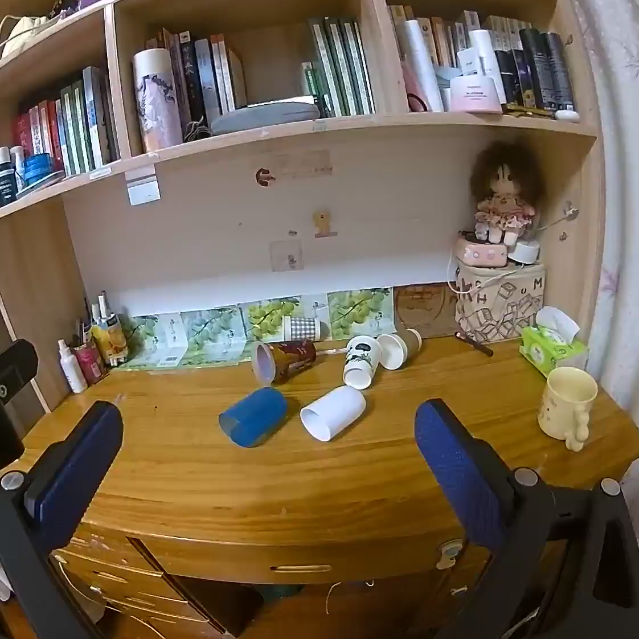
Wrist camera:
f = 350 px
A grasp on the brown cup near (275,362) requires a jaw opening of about 7.9 cm.
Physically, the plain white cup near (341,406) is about 10.3 cm in length.
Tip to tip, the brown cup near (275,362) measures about 12.7 cm.
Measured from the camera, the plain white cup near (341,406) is 51.4 cm away.
